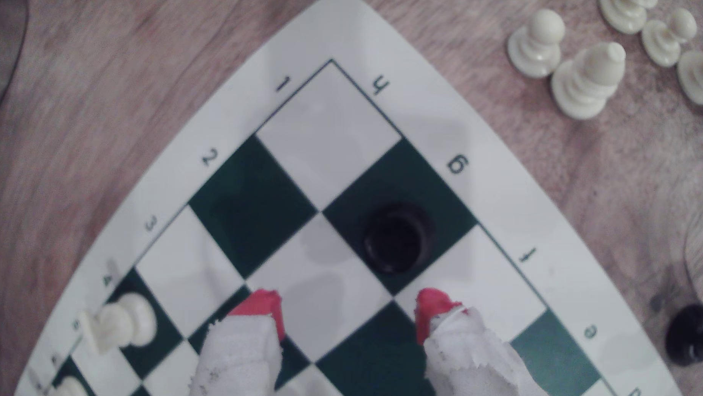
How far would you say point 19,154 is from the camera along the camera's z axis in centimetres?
19.8

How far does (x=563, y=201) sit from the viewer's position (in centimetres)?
14.4

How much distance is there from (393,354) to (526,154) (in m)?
0.081

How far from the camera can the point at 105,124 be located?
0.182 metres

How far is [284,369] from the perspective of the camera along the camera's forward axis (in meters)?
0.160

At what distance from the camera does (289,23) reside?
165mm

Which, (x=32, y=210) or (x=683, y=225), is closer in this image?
(x=683, y=225)

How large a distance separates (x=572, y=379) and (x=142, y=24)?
23.1 cm

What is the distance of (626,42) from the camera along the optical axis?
140mm

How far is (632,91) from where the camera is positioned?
0.458 ft

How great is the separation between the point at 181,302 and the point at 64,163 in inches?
3.82

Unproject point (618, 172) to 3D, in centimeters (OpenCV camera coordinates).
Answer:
(9.2, -1.0, 14.0)

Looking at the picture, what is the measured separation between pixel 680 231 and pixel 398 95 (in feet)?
0.386

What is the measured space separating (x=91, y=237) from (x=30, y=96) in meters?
0.105

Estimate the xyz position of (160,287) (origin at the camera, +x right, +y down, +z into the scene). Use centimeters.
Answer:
(-7.8, 3.5, 17.2)

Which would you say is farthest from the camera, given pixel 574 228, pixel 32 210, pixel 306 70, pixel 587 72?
pixel 32 210

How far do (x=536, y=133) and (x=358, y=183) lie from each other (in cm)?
6.3

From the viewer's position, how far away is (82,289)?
0.181 metres

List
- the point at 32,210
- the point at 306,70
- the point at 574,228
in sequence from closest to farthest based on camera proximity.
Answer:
the point at 574,228, the point at 306,70, the point at 32,210

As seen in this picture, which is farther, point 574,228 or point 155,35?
point 155,35

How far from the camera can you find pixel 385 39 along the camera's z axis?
0.158 metres

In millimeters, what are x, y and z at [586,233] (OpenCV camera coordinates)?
(80, 12, 142)

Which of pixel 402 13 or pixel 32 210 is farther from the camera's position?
pixel 32 210
